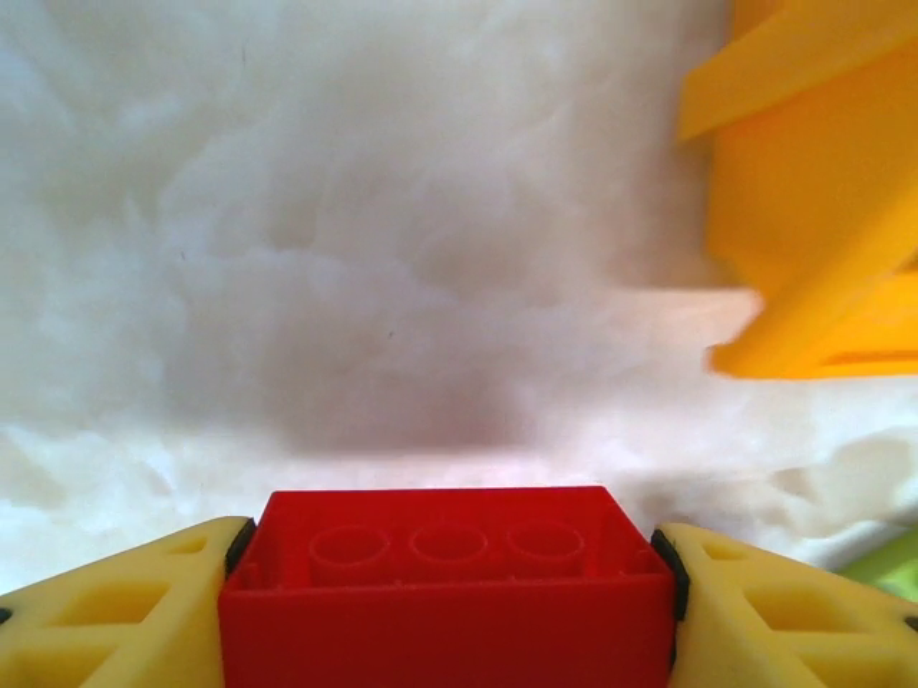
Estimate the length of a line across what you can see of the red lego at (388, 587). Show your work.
True size ~ 6.2 cm
Opposite edges: (224, 587), (674, 587)
Size in pixels = 674 - 224 = 450 px
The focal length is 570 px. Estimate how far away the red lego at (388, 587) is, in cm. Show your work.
Distance = focal length * true size / size in pixels = 570 * 6.2 / 450 = 7.9 cm
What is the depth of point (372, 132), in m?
0.12
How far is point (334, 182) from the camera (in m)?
0.12
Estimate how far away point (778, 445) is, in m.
0.14
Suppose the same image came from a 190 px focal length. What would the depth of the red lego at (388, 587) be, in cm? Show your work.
Distance = focal length * true size / size in pixels = 190 * 6.2 / 450 = 2.6 cm
